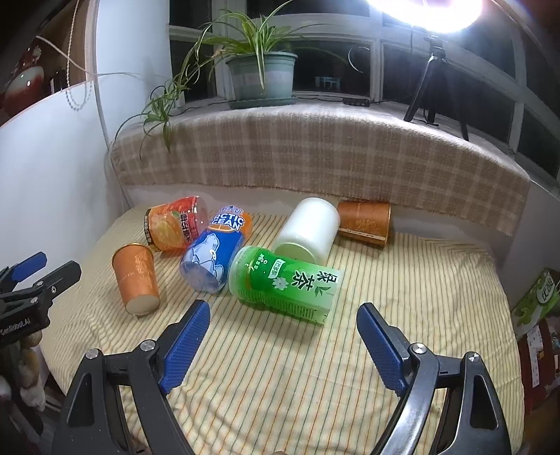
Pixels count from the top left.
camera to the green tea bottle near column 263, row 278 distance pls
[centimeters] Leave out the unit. 21.9
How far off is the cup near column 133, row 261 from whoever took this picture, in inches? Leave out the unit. 9.4
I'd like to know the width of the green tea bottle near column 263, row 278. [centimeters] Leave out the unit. 6.1
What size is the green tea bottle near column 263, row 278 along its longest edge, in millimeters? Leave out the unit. 113
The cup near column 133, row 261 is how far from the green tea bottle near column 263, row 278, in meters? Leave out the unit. 0.182
